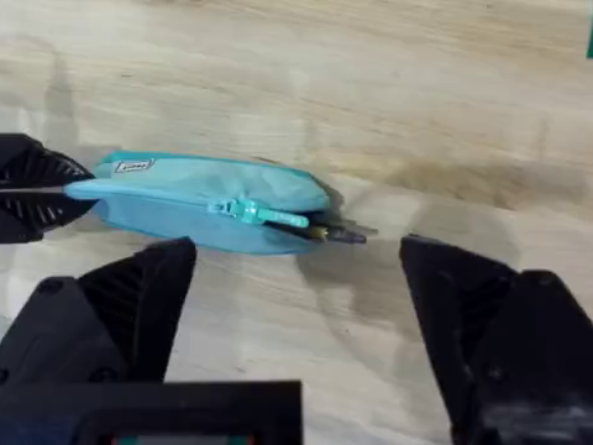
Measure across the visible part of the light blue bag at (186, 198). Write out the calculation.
Actual span ≈ 19.8 cm
Edge pixels: (69, 184), (306, 214)
Span in the image = √((306 − 69)² + (214 − 184)²) = 239 px
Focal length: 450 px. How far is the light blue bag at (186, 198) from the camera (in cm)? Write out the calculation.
Distance from the camera = focal length × actual span / span in the image = 450 × 19.8 / 239 = 37.3 cm
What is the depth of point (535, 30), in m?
0.401
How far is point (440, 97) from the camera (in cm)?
41.6
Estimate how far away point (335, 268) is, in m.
0.434
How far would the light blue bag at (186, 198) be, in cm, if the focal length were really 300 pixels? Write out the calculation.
Distance from the camera = focal length × actual span / span in the image = 300 × 19.8 / 239 = 24.9 cm
